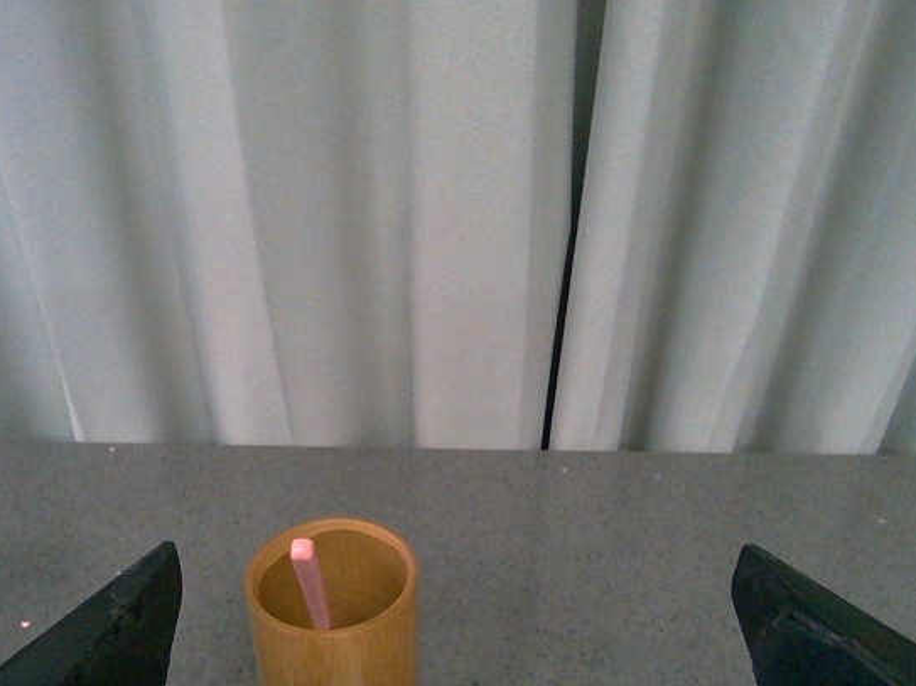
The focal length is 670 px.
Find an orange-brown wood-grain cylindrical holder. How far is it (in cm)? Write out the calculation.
Position in the image: (341, 685)
Endpoints: (258, 662), (415, 662)
Apparent span = 415 - 258 = 157 px
Real span: about 7.3 cm
Depth = focal length * real span / apparent span = 670 * 7.3 / 157 = 31.2 cm
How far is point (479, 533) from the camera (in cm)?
53.3
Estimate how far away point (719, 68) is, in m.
0.493
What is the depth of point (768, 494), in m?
0.574
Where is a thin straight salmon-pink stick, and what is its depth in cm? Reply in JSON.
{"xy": [304, 553], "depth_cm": 21.2}
